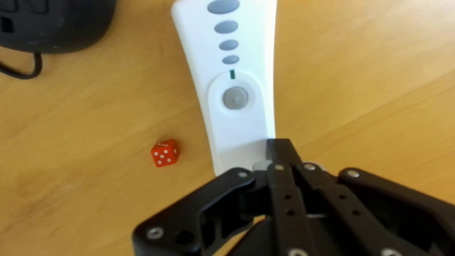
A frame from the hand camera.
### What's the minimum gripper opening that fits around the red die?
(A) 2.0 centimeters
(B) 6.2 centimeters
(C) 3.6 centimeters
(A)

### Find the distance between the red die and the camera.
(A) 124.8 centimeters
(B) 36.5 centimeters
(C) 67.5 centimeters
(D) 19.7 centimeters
(D)

